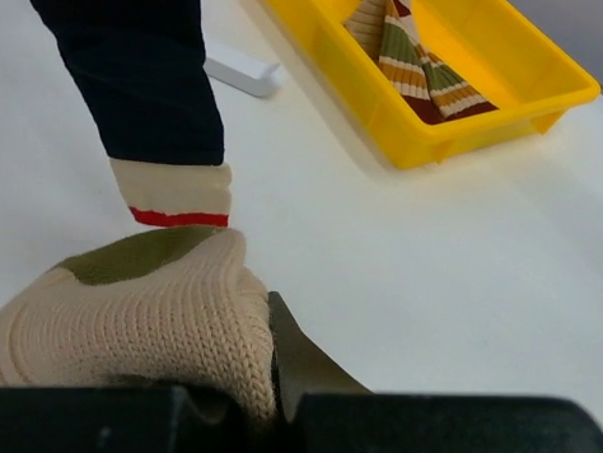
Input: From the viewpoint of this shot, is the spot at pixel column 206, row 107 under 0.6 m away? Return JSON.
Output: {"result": true}
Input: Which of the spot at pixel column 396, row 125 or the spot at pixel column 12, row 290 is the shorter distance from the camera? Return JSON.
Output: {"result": "spot at pixel column 12, row 290"}
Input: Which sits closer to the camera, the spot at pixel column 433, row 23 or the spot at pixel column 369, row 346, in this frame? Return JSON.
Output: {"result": "spot at pixel column 369, row 346"}
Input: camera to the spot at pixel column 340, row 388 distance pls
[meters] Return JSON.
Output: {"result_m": 0.078}
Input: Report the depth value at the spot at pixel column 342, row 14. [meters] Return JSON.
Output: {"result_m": 0.607}
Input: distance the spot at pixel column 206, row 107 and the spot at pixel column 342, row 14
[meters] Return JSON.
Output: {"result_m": 0.400}
